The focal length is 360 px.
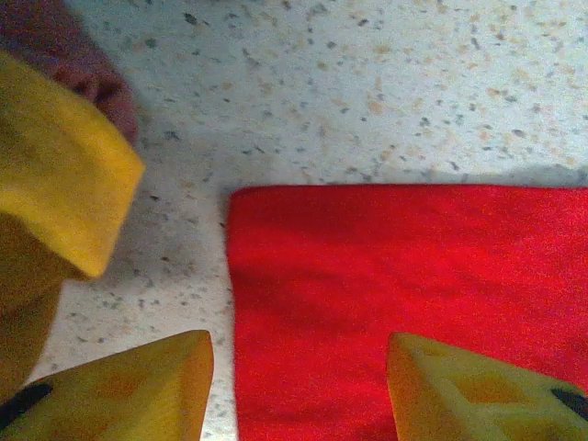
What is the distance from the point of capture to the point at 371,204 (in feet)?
0.388

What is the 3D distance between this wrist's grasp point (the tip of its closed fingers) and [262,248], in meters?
0.034

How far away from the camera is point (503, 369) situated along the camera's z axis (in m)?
0.069

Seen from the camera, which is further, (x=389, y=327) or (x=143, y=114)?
(x=389, y=327)

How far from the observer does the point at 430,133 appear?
12.0 centimetres

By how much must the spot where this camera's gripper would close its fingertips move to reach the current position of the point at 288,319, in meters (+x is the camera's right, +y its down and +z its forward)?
(-0.003, -0.002, 0.024)

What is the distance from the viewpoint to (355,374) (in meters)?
0.124

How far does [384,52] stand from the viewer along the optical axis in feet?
0.372

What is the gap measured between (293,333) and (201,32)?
0.317 ft

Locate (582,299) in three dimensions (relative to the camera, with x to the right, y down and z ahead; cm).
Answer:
(11.2, 3.1, 13.8)

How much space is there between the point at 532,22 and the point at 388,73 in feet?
0.185

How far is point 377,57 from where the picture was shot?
0.371 ft

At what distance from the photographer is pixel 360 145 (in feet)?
0.380

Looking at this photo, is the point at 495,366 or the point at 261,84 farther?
the point at 261,84

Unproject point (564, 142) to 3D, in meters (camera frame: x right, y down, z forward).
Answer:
(0.100, -0.029, 0.131)

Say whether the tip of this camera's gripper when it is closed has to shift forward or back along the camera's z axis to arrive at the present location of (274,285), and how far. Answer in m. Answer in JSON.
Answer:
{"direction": "forward", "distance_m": 0.022}

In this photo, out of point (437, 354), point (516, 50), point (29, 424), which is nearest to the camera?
point (29, 424)

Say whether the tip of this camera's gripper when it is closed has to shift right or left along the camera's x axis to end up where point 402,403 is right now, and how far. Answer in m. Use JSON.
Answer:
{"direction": "right", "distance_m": 0.024}

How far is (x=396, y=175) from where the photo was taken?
120mm

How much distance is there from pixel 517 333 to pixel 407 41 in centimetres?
11.4

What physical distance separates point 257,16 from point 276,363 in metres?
0.109

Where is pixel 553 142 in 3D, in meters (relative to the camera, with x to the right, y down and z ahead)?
(0.095, -0.028, 0.130)

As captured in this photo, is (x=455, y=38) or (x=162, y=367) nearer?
(x=162, y=367)

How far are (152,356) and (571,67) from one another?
0.163 m

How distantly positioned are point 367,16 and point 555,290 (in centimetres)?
12.1

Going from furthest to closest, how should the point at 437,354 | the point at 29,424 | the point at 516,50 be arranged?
the point at 516,50, the point at 437,354, the point at 29,424

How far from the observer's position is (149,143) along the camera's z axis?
0.339 feet
